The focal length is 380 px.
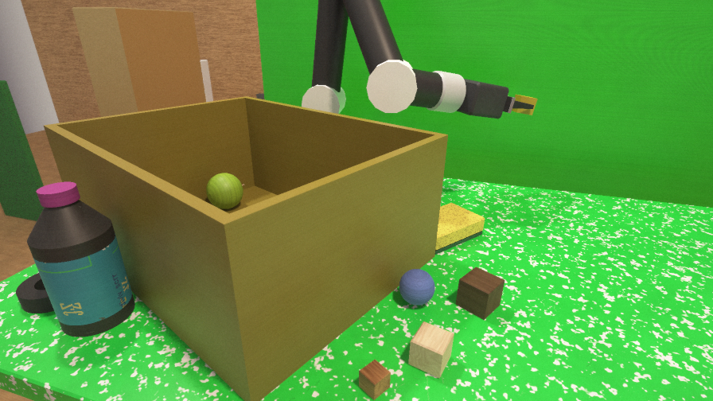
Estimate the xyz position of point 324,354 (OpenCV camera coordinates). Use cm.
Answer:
(-3.1, 14.7, 36.5)

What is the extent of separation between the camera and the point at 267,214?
0.883ft

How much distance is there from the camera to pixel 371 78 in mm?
521

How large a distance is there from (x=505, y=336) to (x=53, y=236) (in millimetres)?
439

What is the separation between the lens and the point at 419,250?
0.480 meters

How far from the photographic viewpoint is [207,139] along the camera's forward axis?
2.096ft

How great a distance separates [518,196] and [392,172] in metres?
0.425

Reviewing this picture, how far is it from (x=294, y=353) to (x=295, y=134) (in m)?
0.370

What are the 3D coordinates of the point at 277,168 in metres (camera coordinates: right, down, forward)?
(-0.140, -0.057, 0.675)

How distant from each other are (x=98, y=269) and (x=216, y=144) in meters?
0.330

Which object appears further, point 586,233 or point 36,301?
point 586,233

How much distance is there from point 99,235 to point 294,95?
696 mm

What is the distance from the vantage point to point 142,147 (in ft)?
1.846

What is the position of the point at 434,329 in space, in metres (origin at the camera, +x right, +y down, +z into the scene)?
(0.072, 0.120, 0.354)

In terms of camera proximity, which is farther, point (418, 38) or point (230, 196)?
point (418, 38)

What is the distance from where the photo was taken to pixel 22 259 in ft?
6.690

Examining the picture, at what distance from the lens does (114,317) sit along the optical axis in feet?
1.289

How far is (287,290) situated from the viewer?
30.8cm

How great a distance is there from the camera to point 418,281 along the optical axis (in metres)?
0.412

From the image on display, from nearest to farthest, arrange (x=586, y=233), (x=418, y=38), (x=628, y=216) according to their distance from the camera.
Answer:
(x=586, y=233), (x=628, y=216), (x=418, y=38)

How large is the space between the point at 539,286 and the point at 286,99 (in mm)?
763

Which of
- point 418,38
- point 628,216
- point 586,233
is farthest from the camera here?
point 418,38

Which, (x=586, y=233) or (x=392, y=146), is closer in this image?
(x=392, y=146)
